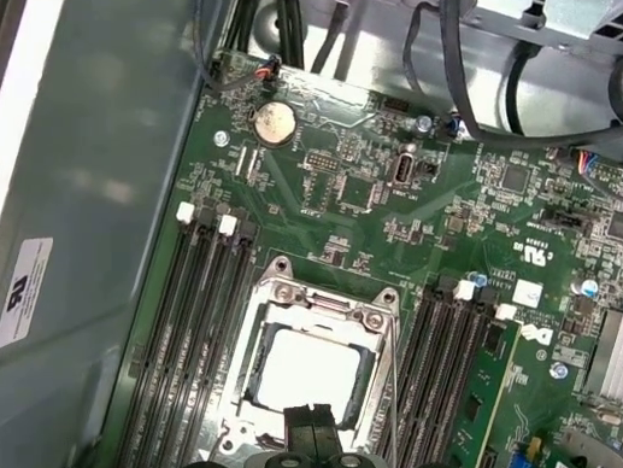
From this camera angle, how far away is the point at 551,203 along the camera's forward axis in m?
0.24

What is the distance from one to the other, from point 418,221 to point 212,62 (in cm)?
12.7

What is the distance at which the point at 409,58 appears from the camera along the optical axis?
251 millimetres

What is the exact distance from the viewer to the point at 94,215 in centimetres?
15.7

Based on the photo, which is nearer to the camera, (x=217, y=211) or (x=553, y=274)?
(x=217, y=211)

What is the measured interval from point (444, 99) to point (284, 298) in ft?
0.43

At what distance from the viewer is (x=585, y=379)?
0.807ft

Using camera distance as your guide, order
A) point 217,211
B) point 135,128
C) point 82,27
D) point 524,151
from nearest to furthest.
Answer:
1. point 82,27
2. point 135,128
3. point 217,211
4. point 524,151

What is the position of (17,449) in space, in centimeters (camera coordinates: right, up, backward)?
(-9.7, -7.1, -15.0)

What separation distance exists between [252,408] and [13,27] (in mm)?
192

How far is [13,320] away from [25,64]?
72 millimetres

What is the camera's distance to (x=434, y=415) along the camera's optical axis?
0.24 metres

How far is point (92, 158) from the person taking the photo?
0.14 metres

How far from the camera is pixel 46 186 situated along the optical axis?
0.12 m

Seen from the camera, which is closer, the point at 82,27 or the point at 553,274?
the point at 82,27

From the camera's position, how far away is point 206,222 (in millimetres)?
218

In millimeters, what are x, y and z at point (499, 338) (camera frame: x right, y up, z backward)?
(85, -47, -220)

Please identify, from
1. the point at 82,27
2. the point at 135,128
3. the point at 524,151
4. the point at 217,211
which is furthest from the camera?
the point at 524,151

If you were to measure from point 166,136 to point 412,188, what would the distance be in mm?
121

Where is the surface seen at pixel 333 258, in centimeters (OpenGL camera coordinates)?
(1.1, -1.2, -23.9)

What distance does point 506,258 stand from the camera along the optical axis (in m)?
0.24

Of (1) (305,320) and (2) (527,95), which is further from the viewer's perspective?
(2) (527,95)
